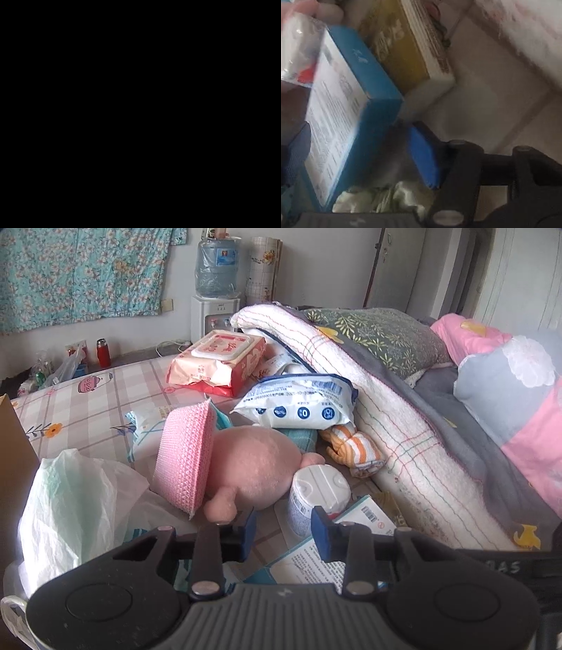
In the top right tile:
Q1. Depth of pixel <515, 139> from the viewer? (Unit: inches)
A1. It's 5.5 inches away.

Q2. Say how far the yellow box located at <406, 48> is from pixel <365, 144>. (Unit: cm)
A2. The distance is about 5.4 centimeters.

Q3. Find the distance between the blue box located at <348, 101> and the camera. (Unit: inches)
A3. Close to 5.4 inches.

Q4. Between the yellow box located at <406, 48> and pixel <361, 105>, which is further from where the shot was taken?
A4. The more distant is the yellow box located at <406, 48>.

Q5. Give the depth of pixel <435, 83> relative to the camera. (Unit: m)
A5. 0.153 meters from the camera.

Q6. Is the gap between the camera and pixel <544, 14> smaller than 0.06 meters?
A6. no

